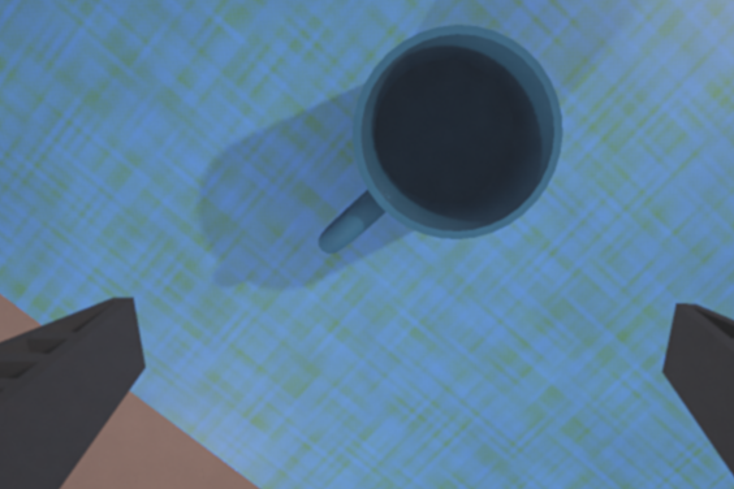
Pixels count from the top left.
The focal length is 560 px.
fingertip offset to the mug located at 452,137 = right: 2.3 cm, then up: 0.9 cm, then forward: 18.2 cm
measured depth of point 111,112 = 28.0 cm
point 111,112 vertical offset from gripper line, gripper frame = up: 2.1 cm
distance, fingertips to point 436,327 = 19.6 cm
point 111,112 left or right of hand = left
